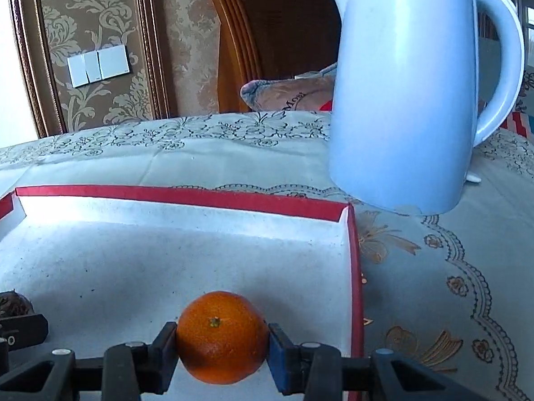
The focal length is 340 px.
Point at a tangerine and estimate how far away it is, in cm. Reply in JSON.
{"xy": [220, 344], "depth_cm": 12.1}
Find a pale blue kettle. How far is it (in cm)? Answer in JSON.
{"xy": [402, 89], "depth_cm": 22.1}
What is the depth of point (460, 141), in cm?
23.0
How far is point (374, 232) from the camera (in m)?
0.245
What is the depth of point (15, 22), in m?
0.584
